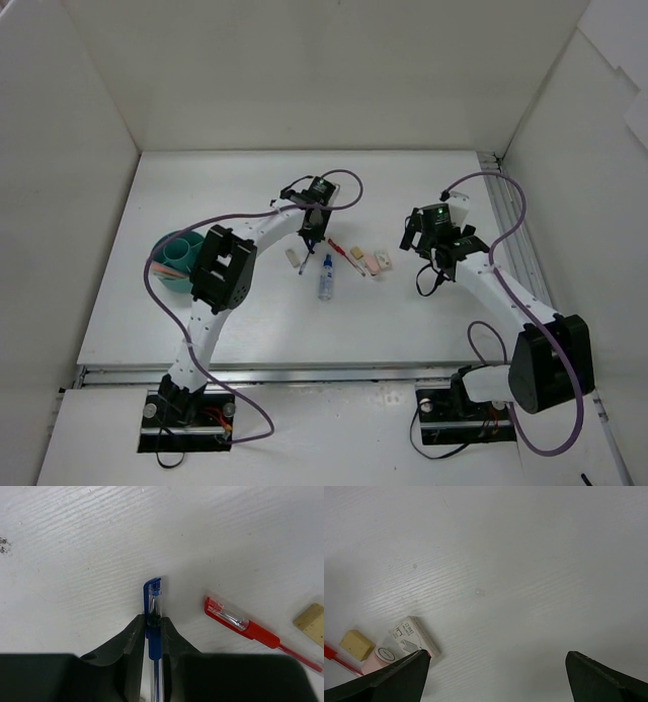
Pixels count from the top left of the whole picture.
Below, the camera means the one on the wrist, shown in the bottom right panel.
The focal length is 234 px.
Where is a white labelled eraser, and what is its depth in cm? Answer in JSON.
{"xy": [415, 636], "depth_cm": 25.1}
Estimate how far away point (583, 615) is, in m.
0.249
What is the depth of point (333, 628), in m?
0.275
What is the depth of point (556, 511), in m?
0.248
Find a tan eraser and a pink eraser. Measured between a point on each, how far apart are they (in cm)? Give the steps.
Tan eraser: pixel (357, 645), depth ≈ 26.1 cm
Pink eraser: pixel (382, 656), depth ≈ 25.0 cm
Difference in the image plane ≈ 3.6 cm
Depth difference = 26.1 - 25.0 = 1.1 cm
Straight-line distance = sqrt(difference in the image plane^2 + depth difference^2) = sqrt(3.6^2 + 1.1^2) = 3.8 cm
